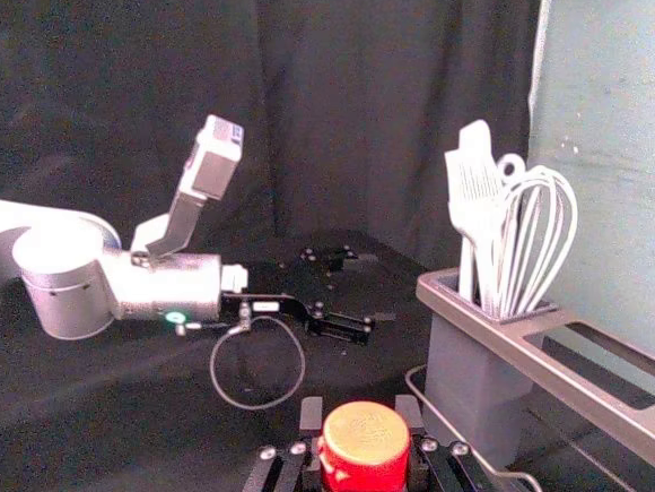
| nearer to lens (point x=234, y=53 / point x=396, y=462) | Point x=396, y=462. |
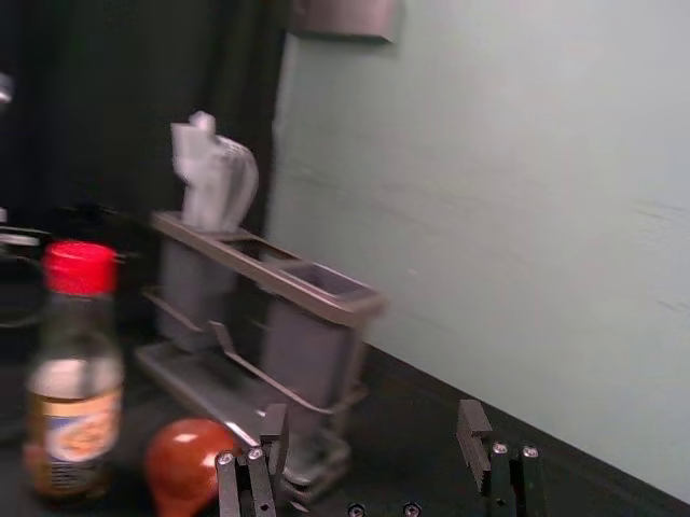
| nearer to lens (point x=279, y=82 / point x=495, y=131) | Point x=495, y=131. |
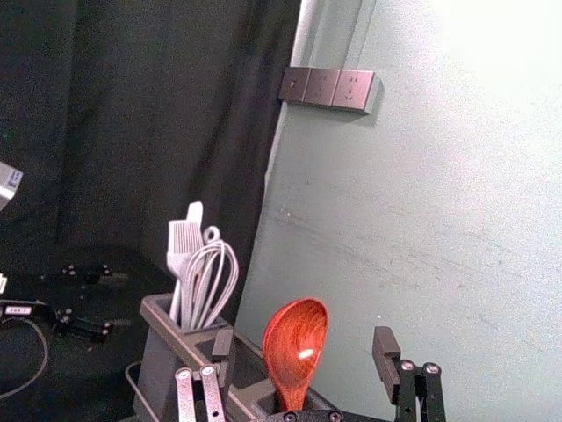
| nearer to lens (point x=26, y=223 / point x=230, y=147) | Point x=26, y=223. |
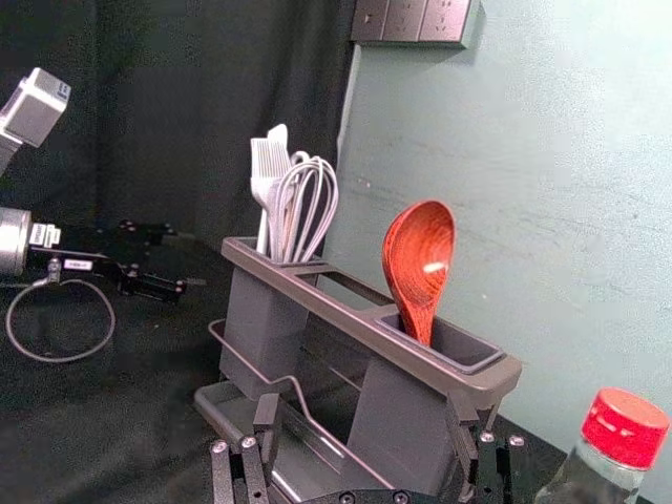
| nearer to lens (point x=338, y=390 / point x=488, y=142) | Point x=338, y=390. |
